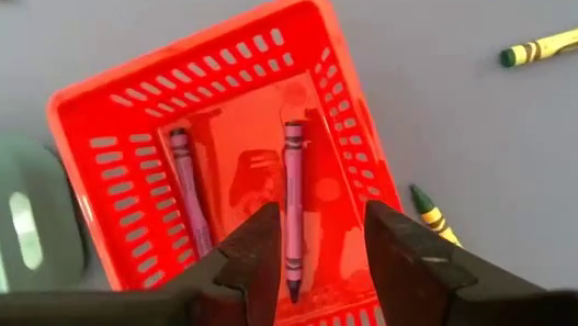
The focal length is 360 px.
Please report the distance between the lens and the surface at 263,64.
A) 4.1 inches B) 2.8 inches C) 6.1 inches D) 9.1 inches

C) 6.1 inches

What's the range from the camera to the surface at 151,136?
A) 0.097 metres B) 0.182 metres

B) 0.182 metres

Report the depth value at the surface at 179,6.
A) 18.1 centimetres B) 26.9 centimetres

A) 18.1 centimetres

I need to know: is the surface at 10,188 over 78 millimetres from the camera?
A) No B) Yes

B) Yes

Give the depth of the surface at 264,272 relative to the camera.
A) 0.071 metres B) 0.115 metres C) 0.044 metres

A) 0.071 metres

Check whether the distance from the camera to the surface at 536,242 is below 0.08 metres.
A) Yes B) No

B) No

